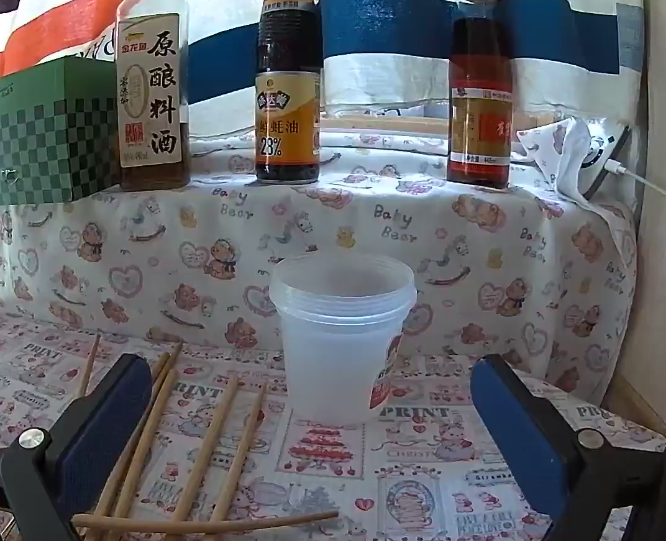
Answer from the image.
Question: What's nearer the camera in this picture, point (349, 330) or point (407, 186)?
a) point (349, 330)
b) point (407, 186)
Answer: a

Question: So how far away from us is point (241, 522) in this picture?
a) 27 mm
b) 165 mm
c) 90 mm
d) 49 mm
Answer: b

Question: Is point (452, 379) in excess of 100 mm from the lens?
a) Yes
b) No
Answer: a

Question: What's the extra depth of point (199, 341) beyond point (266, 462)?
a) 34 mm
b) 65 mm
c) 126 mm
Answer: c

